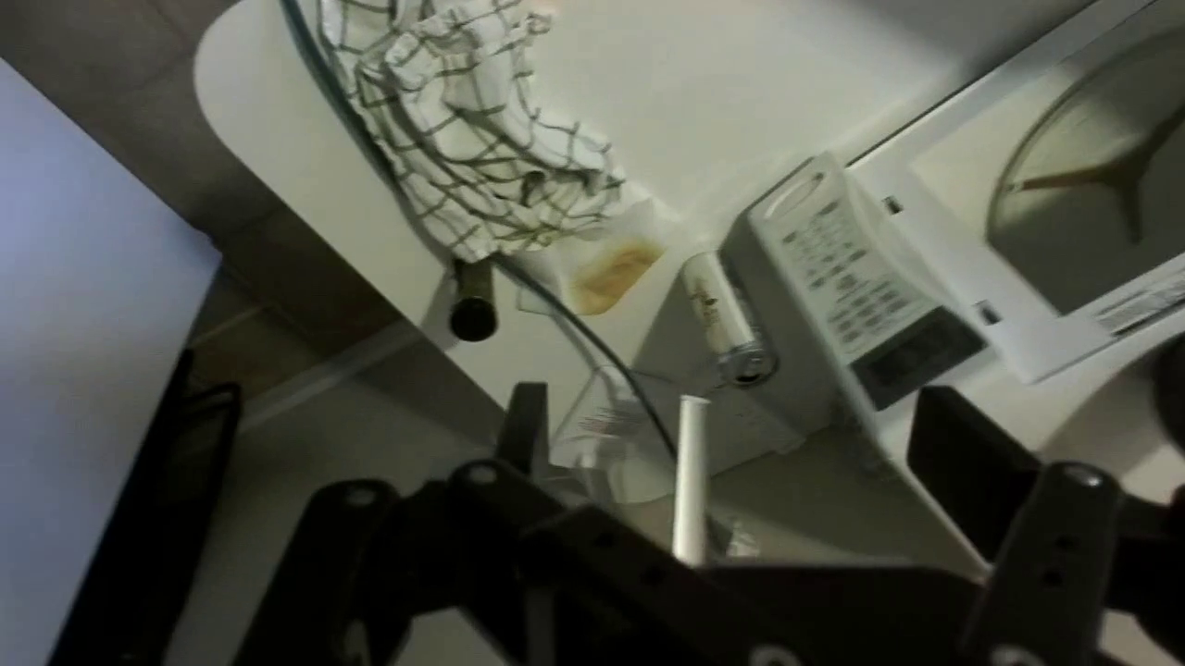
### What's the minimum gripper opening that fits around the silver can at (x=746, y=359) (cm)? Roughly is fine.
~5 cm.

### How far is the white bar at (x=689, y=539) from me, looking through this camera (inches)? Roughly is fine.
~25 in.

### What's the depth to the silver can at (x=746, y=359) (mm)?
~614 mm.

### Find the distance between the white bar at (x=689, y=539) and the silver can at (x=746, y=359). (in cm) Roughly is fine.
~18 cm.

